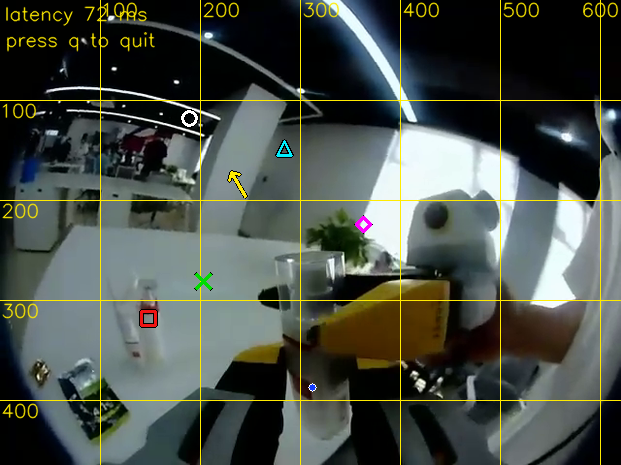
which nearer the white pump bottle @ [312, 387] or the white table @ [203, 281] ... white pump bottle
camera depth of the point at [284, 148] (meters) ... 3.2
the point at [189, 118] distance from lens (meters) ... 3.7
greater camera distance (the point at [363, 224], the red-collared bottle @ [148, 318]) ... point at [363, 224]
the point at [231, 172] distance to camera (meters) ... 2.4
